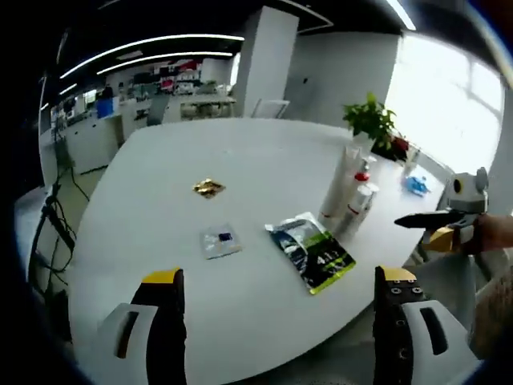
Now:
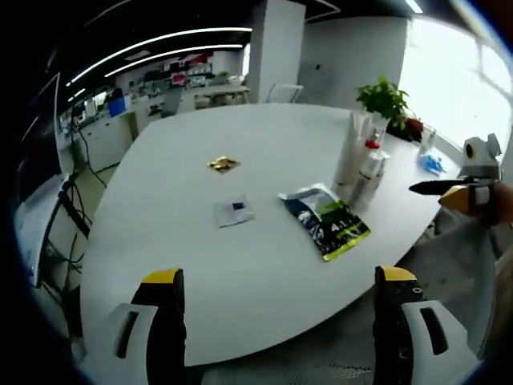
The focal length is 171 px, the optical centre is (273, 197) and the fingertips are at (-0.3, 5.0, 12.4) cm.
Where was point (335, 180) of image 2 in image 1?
[322, 211]
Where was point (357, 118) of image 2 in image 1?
[348, 151]
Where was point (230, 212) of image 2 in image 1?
[217, 243]
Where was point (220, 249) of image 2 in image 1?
[209, 281]
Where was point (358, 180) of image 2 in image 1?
[346, 213]
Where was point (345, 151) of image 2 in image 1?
[334, 185]
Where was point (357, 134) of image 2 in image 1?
[347, 168]
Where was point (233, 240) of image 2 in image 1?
[221, 271]
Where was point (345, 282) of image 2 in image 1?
[330, 314]
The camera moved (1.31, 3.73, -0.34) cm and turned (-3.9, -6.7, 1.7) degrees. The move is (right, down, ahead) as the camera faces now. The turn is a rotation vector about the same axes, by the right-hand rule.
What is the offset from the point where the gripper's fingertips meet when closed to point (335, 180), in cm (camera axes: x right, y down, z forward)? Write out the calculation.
Same point in image 1: (322, 211)
Lens distortion: too large to triangulate
Depth ≈ 33.4 cm
Right of the camera ≈ 12.9 cm
Down from the camera ≈ -3.7 cm
From the fingertips = (right, down, depth) - fingertips = (12.9, -3.7, 33.4) - (-0.3, 5.0, 12.4) = (13.2, -8.7, 21.0) cm
Would the fingertips close on that exact spot? no
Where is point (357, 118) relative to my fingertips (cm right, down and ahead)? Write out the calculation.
Same point in image 1: (348, 151)
Lens distortion: too large to triangulate
Depth ≈ 23.9 cm
Right of the camera ≈ 14.1 cm
Down from the camera ≈ -13.4 cm
From the fingertips = (right, down, depth) - fingertips = (14.1, -13.4, 23.9) - (-0.3, 5.0, 12.4) = (14.4, -18.4, 11.5) cm
Would the fingertips close on that exact spot? no
